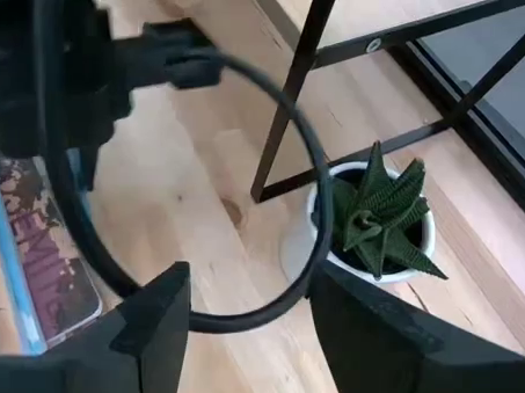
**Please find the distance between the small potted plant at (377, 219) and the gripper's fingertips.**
121mm

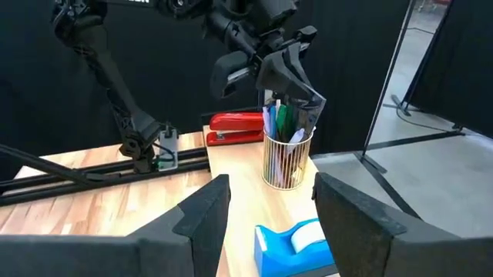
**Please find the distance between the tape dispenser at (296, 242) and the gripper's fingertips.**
225mm

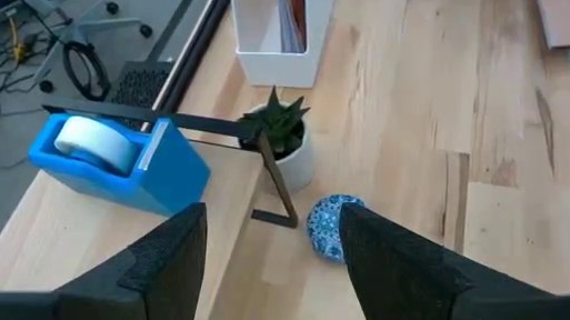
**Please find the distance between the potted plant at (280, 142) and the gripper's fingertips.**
234mm

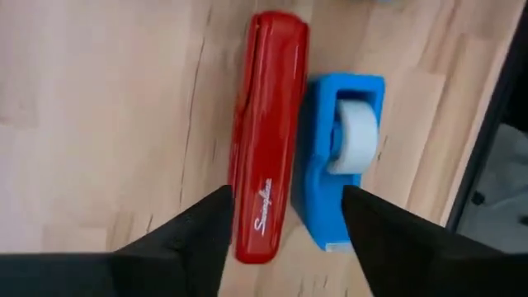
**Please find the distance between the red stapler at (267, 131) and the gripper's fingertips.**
63mm

